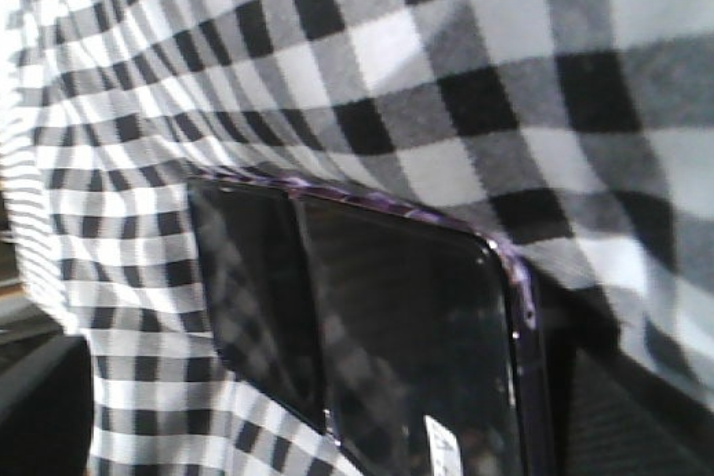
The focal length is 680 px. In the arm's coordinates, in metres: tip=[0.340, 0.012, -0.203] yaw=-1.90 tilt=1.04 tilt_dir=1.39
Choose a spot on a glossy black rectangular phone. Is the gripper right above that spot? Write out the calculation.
Glossy black rectangular phone: pixel (419, 359)
Spot straight below the gripper: (322, 381)
Error right in the image ≈ 0.003 m
Error up in the image ≈ -0.001 m
Image right, in the arm's axes = (cos(yaw), sin(yaw)) = (cos(-1.90), sin(-1.90)) = (-0.323, -0.946)
Image up, in the arm's axes = (-sin(yaw), cos(yaw)) = (0.946, -0.323)
Move = error right · image right + error up · image up = 0.003 · (-0.323, -0.946) + (-0.001) · (0.946, -0.323) = (-0.002, -0.003) m
New position = tip + move = (0.340, 0.012) + (-0.002, -0.003) = (0.338, 0.009) m
Length of the move = √((-0.002)² + (-0.003)²) = 0.004 m
Lined up (within 0.02 m)? 0.004 < 0.02, so yes
